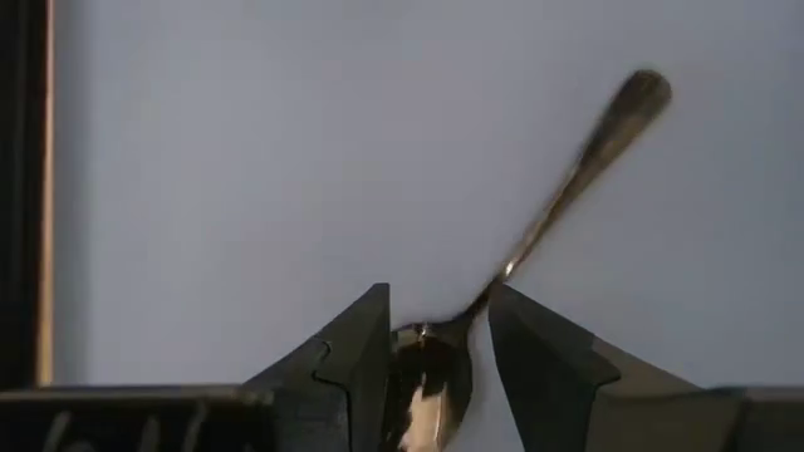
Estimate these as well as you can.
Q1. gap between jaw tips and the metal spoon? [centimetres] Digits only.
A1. 3.7

